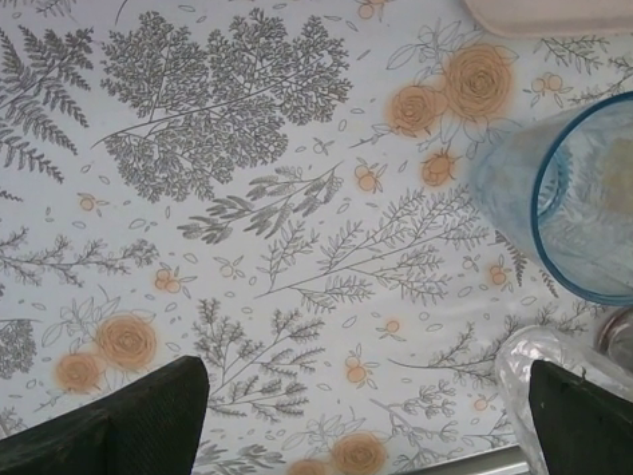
To approach the pale pink tray at (514, 8), should a gripper at the image's centre head right or left in the picture?
right
Would the pale pink tray at (514, 8) get closer to the centre if the camera's view shifted left?
no
